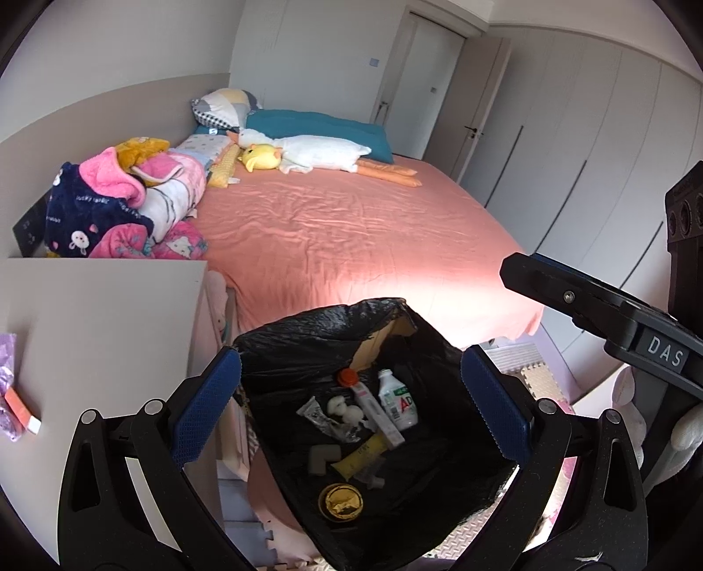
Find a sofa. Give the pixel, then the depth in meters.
I can't answer that: there isn't a sofa in the photo.

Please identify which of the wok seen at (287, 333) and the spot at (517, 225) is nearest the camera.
I don't see a wok.

Roughly how much farther back than the spot at (487, 386) is the spot at (580, 269) (meters)?
approximately 1.30 m

Of the spot at (243, 167) and the spot at (163, 145), which sits deeper in the scene?
the spot at (243, 167)

Which one's nearer, the open trash bin seen at (308, 338) or the spot at (559, 354)?
the open trash bin seen at (308, 338)

